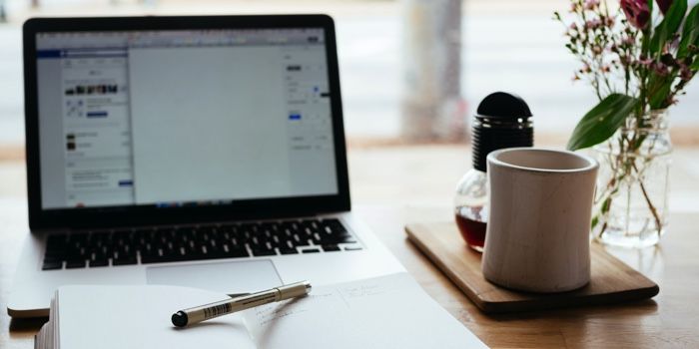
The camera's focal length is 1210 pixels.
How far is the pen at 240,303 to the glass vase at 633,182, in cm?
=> Straight line: 39.6 cm.
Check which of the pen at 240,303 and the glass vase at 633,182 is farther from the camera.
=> The more distant is the glass vase.
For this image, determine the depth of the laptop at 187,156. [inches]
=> The laptop at 187,156 sits about 45.5 in away.
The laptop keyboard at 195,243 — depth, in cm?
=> 108.8 cm.
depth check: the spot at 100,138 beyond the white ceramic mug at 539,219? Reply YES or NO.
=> YES
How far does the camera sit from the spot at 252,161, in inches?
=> Around 45.9 in.
